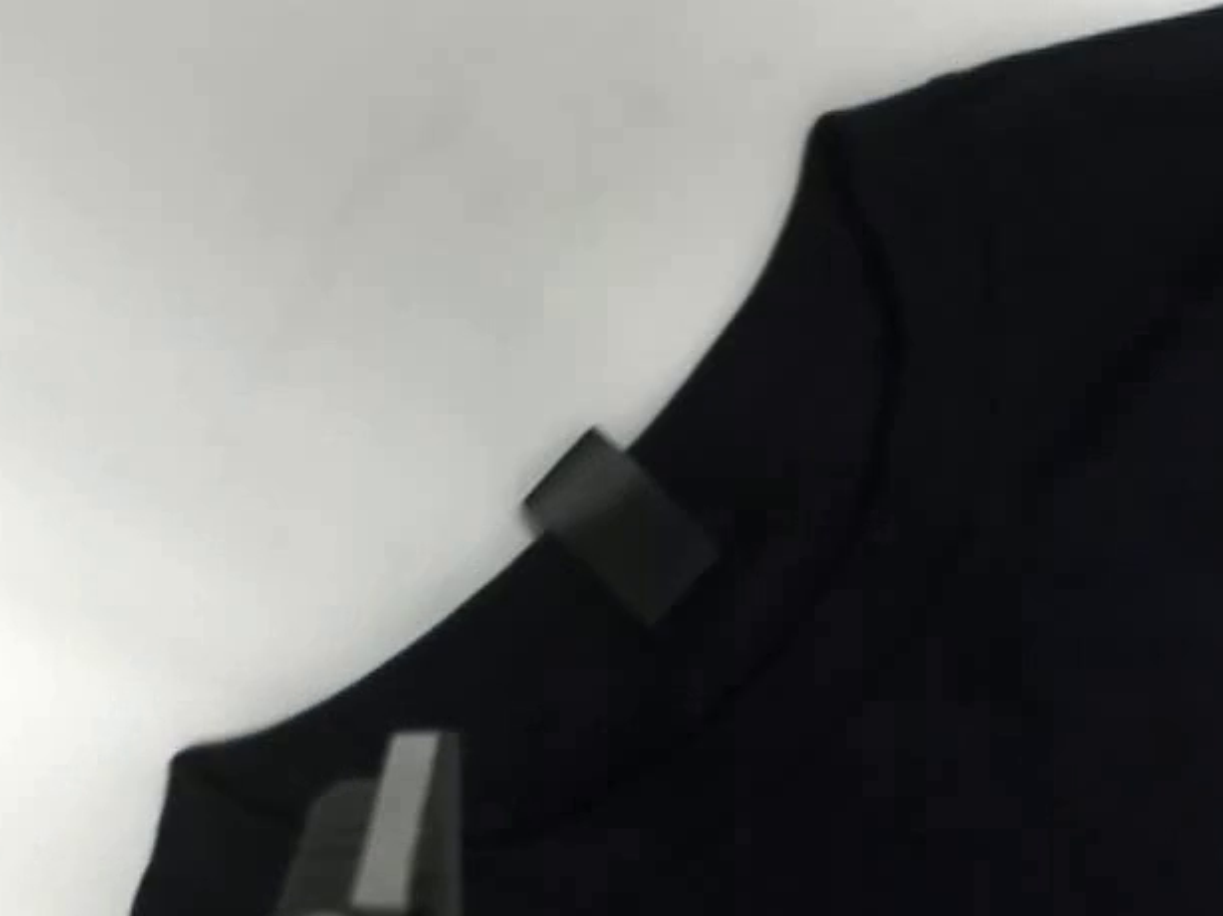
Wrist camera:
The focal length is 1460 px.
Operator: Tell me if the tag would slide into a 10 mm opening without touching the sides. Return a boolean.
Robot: False
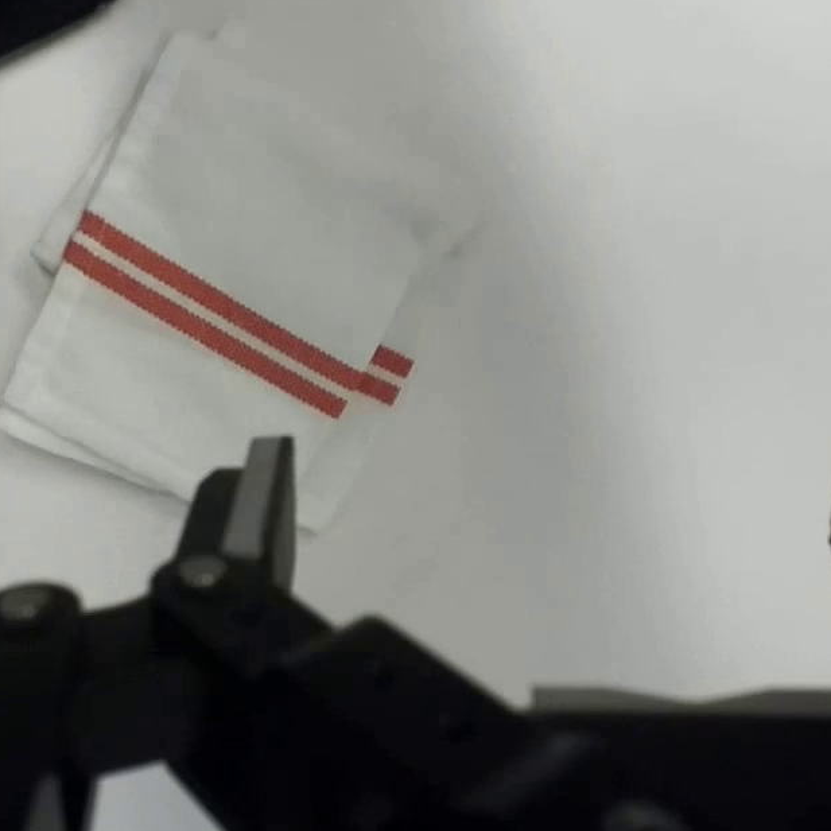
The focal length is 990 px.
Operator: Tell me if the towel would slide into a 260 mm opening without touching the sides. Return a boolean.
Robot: True
